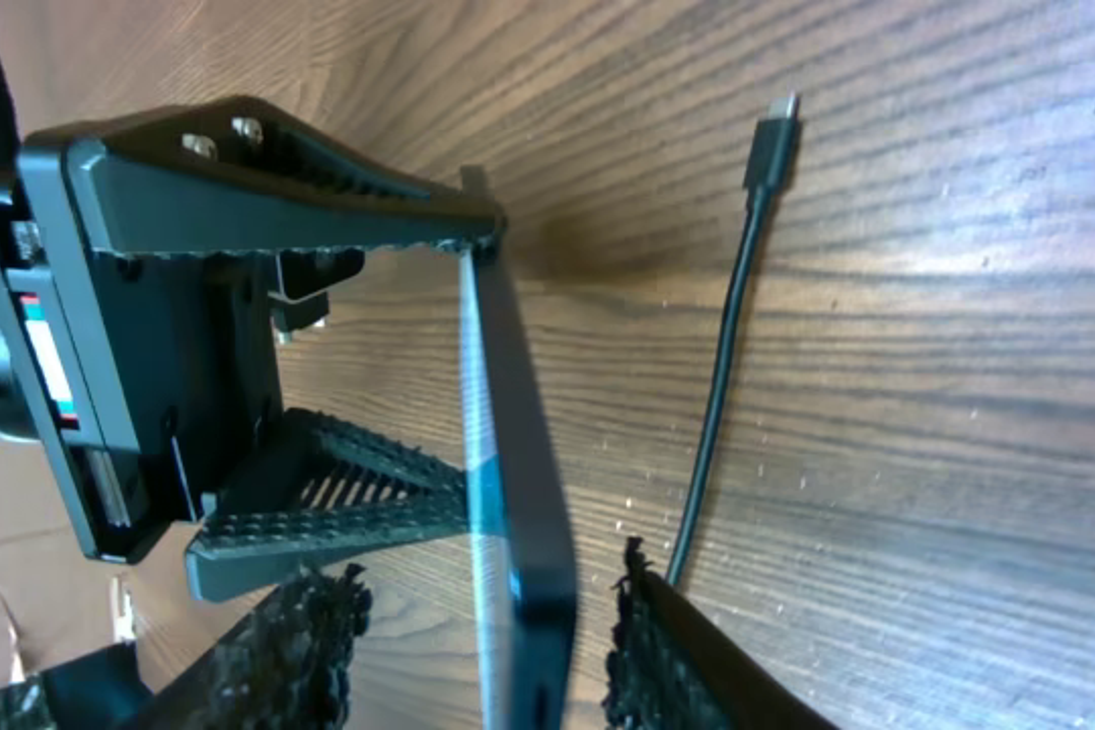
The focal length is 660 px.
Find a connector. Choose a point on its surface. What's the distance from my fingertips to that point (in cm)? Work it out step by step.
Where the fingertips would meet: pixel (487, 603), depth ≈ 9.5 cm
Connector: pixel (775, 138), depth ≈ 18.3 cm
Forward = object depth - fingertip depth = 18.3 - 9.5 = 8.8 cm
Right of the fingertips ≈ 8.0 cm
Down from the fingertips ≈ -9.7 cm
Total distance = sqrt(forward^2 + right^2 + down^2) = sqrt(8.8^2 + 8.0^2 + (-9.7)^2) = 15.3 cm
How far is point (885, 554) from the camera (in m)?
0.184
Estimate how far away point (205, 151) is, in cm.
13.2
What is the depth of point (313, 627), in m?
0.075
